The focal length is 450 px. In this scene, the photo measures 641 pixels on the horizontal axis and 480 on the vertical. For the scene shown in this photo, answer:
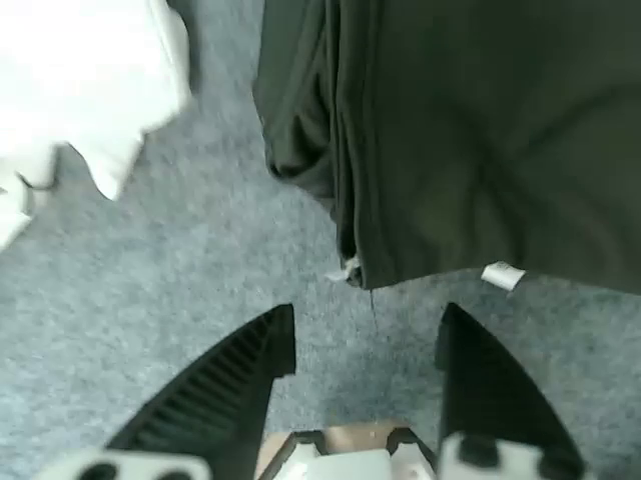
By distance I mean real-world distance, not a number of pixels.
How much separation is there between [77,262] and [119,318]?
33 millimetres

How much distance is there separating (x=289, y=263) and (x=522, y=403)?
5.36 inches

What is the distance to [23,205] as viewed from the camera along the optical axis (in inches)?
7.28

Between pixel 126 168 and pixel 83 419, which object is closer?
pixel 126 168

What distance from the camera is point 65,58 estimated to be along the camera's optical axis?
0.152 m

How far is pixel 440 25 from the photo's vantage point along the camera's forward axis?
0.168 m

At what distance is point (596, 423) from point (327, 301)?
0.163 m

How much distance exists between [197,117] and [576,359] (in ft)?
0.713

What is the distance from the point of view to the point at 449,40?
0.559 feet

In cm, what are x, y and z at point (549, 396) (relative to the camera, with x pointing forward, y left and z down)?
(23.7, -12.1, 8.1)

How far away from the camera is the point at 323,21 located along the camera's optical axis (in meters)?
0.171

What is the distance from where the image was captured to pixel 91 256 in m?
0.211

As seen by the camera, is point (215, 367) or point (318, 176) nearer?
point (215, 367)

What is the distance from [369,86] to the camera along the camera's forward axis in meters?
0.170

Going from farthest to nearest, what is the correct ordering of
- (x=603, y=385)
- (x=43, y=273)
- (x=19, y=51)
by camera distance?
(x=603, y=385) > (x=43, y=273) > (x=19, y=51)

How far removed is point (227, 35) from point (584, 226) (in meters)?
0.160

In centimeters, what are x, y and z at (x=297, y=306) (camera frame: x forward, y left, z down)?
(22.0, 1.0, 3.2)

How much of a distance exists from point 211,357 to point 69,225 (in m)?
0.137

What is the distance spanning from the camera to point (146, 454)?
7.7 centimetres

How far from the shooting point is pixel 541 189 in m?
0.183

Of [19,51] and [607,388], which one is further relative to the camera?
[607,388]

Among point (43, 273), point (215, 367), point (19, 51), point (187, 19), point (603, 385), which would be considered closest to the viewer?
point (215, 367)

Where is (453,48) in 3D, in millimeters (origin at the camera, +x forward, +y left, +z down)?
(171, -51, -73)
